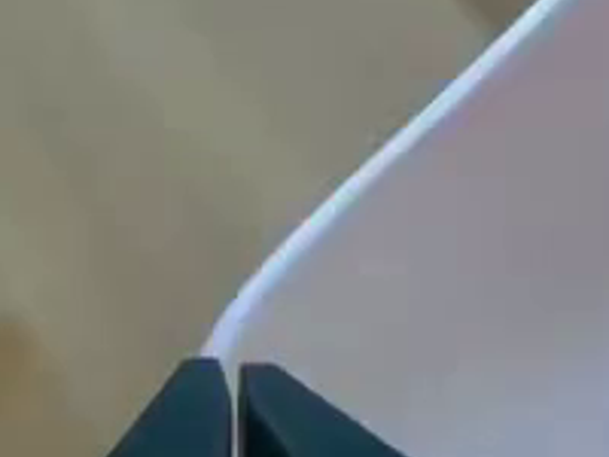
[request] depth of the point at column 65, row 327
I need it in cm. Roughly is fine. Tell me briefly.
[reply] Approximately 16 centimeters.
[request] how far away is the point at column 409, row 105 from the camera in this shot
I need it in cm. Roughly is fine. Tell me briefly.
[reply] That's 16 centimeters.
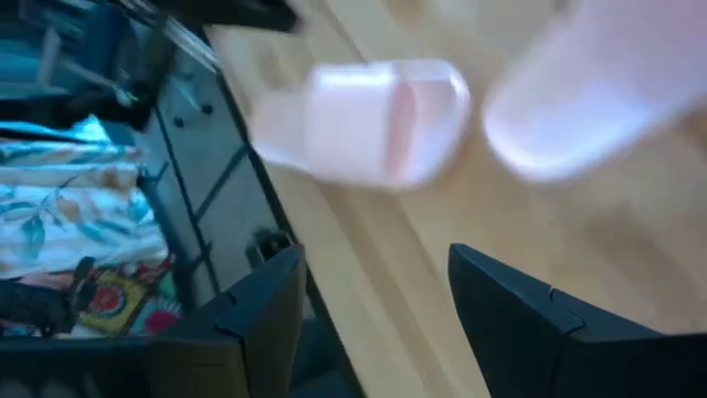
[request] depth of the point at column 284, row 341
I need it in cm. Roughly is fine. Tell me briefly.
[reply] Approximately 8 centimeters.
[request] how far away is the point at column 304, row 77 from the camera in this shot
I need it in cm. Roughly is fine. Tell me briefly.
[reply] That's 44 centimeters.
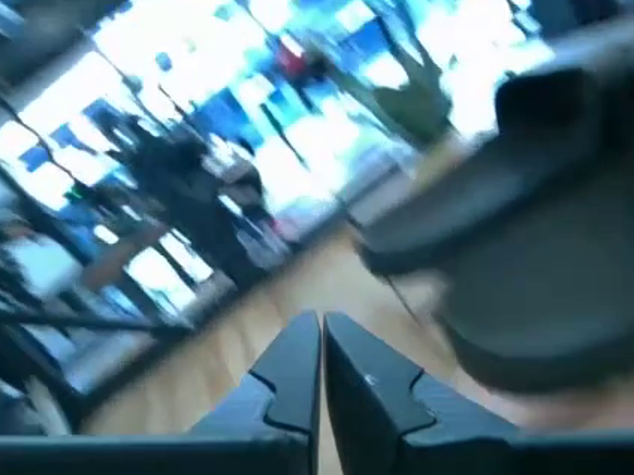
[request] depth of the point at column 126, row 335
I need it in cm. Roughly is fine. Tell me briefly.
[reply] Approximately 78 centimeters.
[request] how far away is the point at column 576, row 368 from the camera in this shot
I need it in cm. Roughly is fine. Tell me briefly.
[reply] That's 18 centimeters.
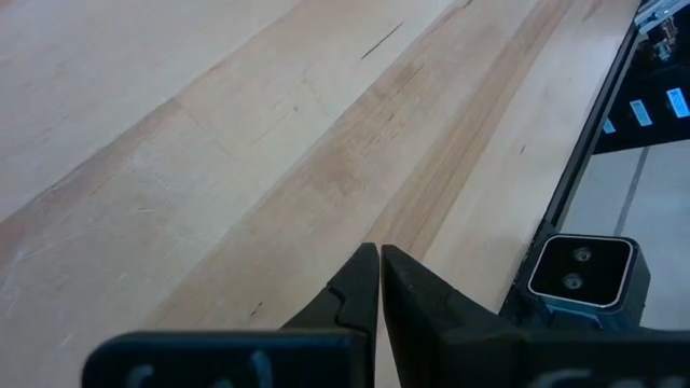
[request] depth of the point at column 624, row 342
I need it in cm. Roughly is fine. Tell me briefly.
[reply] Approximately 3 centimeters.
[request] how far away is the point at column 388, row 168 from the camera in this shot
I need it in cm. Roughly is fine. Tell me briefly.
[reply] That's 18 centimeters.
